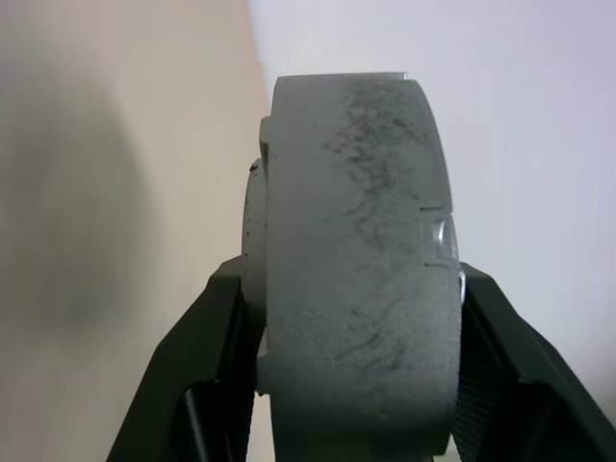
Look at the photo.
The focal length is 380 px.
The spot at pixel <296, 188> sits 67 millimeters from the camera.
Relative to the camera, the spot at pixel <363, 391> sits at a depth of 60 millimeters.
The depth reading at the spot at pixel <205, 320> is 68 millimeters.
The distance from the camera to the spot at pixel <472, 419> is 67 millimeters.
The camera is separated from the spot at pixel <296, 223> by 65 millimeters.
